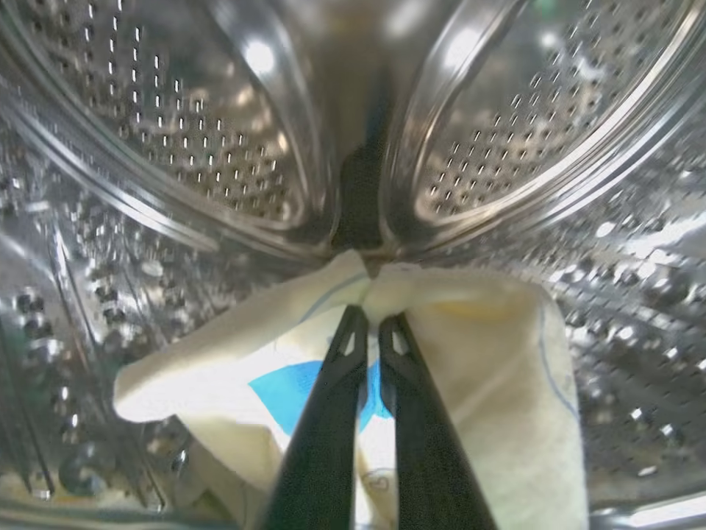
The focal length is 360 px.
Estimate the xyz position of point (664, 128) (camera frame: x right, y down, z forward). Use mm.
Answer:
(184, -81, 193)

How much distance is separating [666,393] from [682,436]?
0.019 m

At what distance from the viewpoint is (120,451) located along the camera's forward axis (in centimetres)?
15.3

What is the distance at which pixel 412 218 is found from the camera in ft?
0.886

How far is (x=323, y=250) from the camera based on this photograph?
28.2cm

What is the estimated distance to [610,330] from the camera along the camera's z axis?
0.186 metres

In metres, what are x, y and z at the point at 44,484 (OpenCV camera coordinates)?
(-0.113, 0.081, 0.131)

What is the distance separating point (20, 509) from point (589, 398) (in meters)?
0.241

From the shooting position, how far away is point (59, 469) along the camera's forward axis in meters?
0.138

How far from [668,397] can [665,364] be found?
1.5 centimetres

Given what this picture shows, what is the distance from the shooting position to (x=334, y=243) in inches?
11.07

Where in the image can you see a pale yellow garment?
(487, 354)

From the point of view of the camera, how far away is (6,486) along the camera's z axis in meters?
0.122

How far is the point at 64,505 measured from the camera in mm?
128

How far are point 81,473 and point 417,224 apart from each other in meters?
0.231

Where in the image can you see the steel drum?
(165,146)
